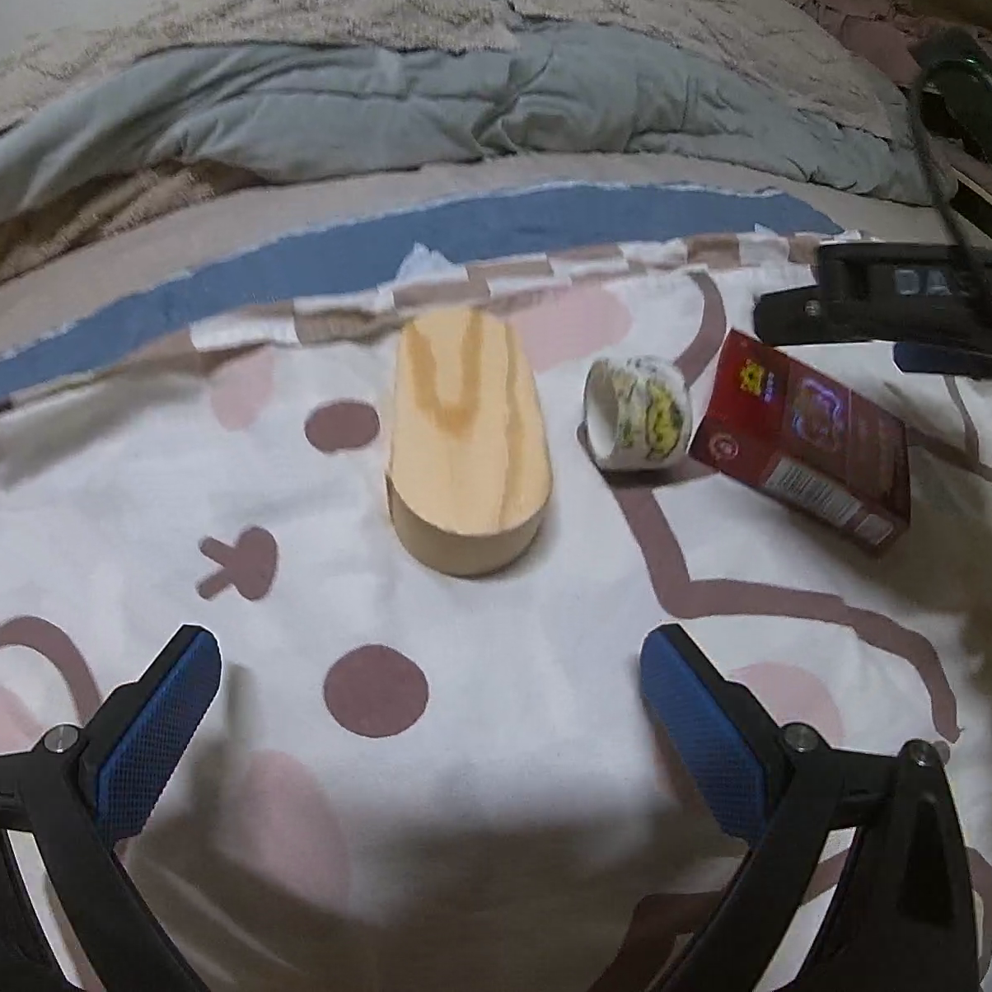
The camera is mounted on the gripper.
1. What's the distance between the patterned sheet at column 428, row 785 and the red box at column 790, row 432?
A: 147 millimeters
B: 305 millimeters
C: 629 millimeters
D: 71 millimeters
A
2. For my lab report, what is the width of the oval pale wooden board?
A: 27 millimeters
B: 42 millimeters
B
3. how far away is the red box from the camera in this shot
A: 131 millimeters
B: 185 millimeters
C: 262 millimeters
A
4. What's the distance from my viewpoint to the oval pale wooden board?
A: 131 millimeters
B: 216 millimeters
A
